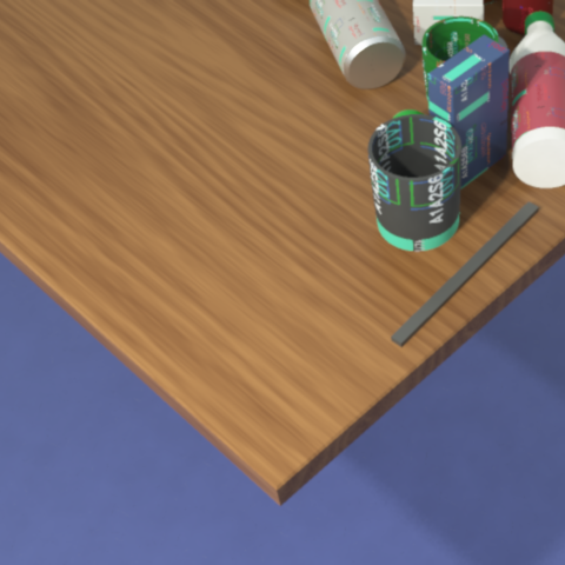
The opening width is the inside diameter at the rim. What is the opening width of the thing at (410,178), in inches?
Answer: 2.9
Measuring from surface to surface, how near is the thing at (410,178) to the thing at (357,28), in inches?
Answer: 5.5
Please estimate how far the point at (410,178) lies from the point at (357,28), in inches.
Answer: 9.6
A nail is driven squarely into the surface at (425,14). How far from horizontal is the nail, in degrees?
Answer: 0
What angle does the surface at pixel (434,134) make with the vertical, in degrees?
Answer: 1
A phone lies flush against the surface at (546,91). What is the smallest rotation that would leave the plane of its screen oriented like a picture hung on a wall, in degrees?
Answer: 90
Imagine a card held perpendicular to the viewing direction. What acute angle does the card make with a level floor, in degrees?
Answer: 39
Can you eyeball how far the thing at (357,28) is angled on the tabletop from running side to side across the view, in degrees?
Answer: 74
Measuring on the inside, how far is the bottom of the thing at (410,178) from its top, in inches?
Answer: 3.7
